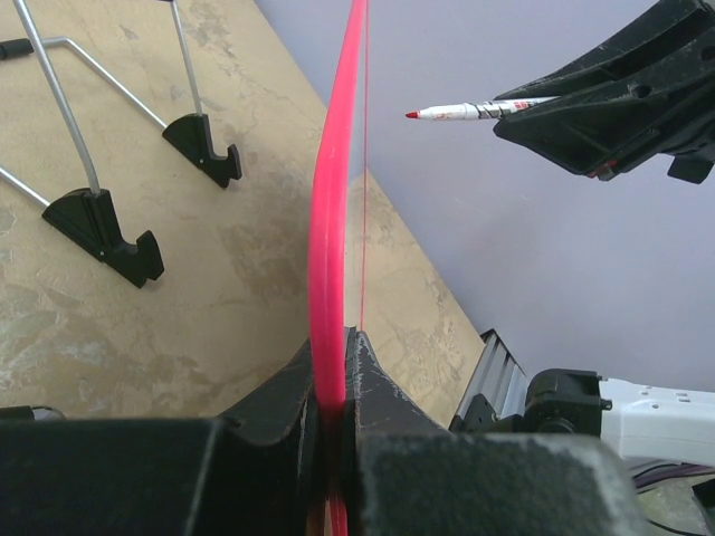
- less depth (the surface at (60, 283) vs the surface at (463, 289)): surface at (60, 283)
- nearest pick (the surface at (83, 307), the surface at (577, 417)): surface at (83, 307)
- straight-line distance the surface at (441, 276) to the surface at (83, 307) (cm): 56.4
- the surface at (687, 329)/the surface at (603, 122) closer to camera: surface at (603, 122)
